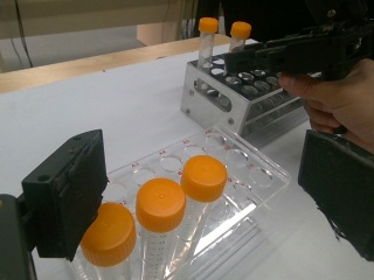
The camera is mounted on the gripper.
Could you figure out which of the point at (302,248) and the point at (251,113) is farther away? the point at (251,113)
What is the depth value of the point at (362,68) in cm? ~24.8 centimeters
Estimate the distance from the camera to the point at (115,225). Report lengths in cm. ~8.7 centimeters
Let me know the depth of the point at (340,156). Report lengths in cm. ~7.9 centimeters
Is it the point at (331,97) or the point at (28,99) that's closer to the camera? the point at (331,97)
distance the point at (251,113) and the point at (28,99)
Report lengths in cm. ~29.4 centimeters
